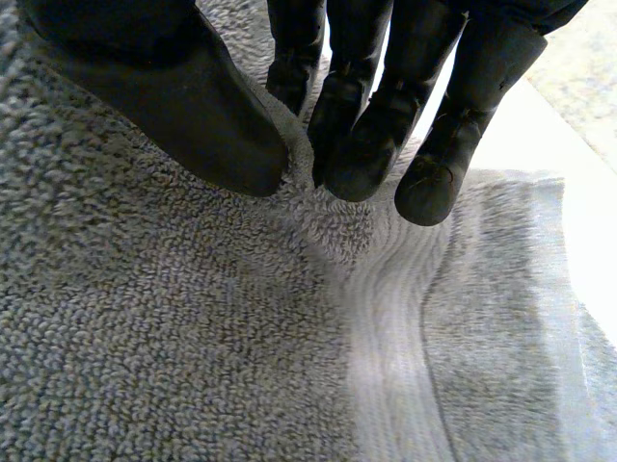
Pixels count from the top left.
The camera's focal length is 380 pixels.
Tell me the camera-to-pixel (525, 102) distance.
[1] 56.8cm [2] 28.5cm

1

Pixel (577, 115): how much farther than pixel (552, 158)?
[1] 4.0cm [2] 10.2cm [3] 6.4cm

2

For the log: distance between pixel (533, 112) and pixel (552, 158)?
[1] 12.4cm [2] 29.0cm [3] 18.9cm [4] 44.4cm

1

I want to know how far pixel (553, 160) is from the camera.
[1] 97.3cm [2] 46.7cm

2

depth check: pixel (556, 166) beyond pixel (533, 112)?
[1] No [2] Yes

1

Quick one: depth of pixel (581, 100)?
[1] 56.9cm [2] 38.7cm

1

